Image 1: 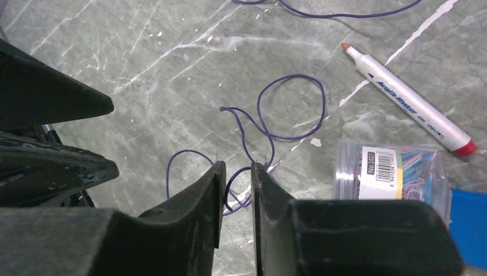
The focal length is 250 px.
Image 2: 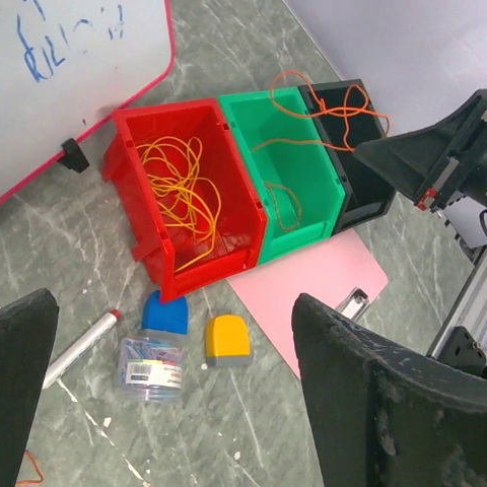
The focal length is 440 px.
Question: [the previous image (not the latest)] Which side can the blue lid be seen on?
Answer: right

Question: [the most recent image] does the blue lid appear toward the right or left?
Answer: left

